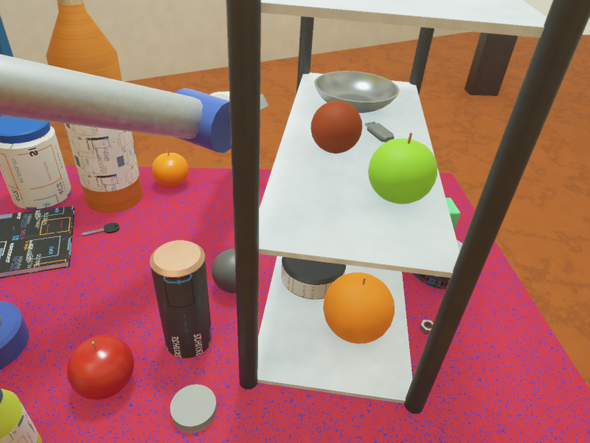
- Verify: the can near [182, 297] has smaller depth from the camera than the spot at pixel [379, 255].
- No.
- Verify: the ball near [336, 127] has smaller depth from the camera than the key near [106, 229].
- Yes.
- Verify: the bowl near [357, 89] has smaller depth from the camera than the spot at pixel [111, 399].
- No.
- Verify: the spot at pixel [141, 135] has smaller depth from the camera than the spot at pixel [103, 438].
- No.
